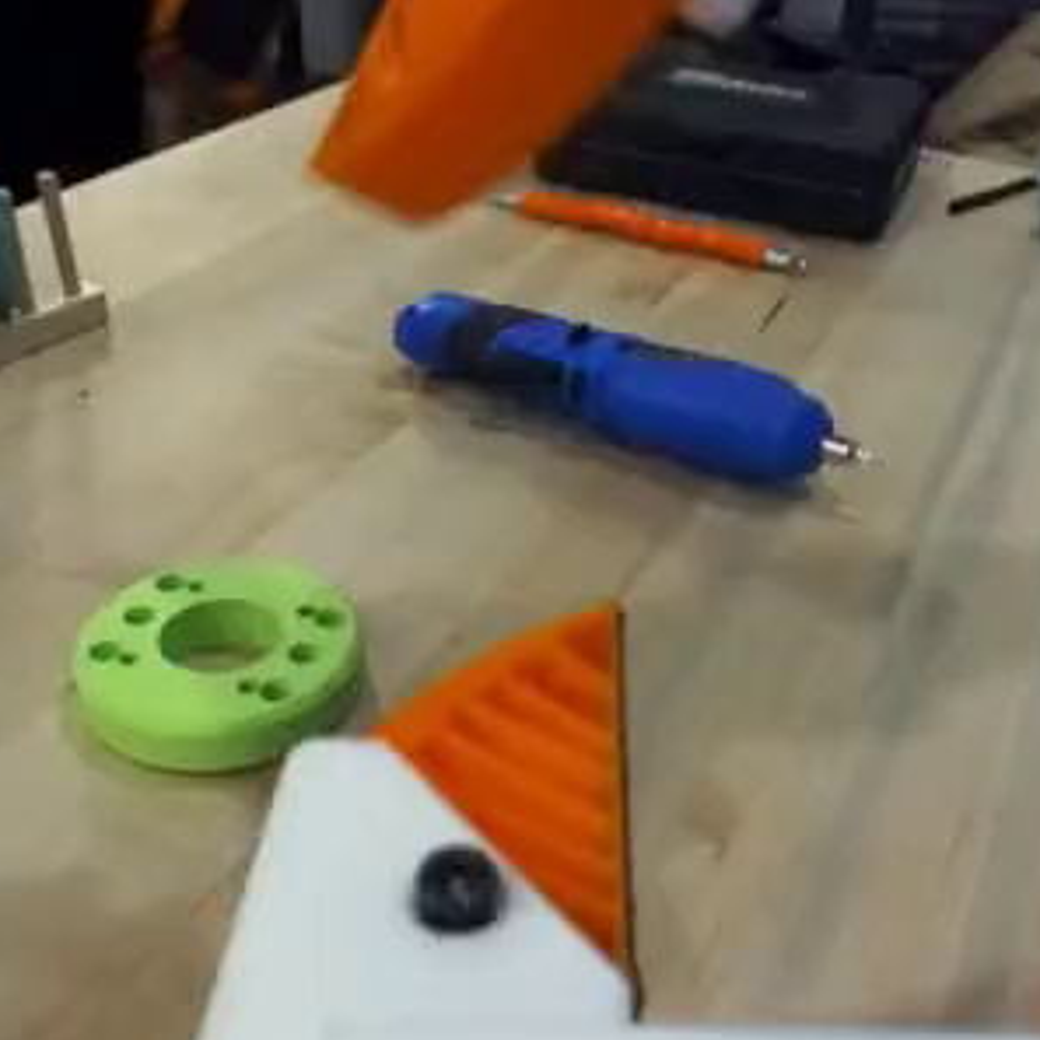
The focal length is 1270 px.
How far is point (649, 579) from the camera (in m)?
0.484
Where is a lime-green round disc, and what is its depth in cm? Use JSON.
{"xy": [222, 653], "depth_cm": 42.3}
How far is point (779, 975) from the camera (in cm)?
34.2
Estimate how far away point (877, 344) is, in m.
0.668
